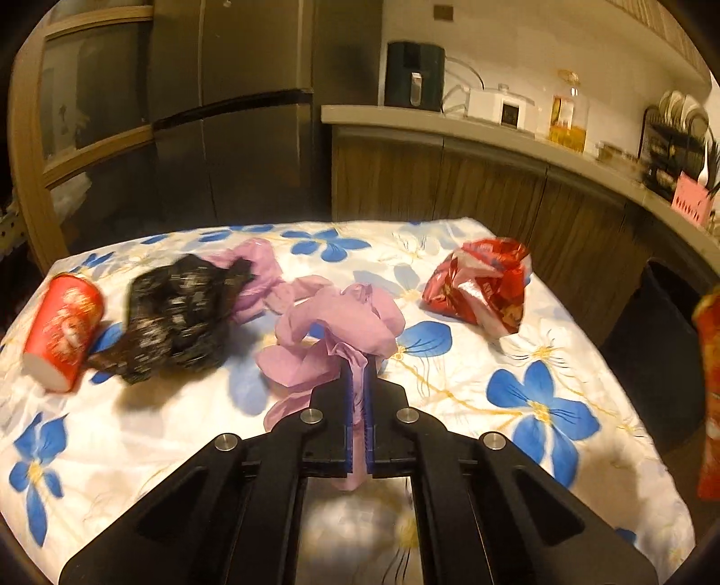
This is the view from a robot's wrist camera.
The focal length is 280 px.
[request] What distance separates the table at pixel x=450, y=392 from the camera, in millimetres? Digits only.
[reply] 155
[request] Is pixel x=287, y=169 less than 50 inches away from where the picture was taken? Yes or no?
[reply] Yes.
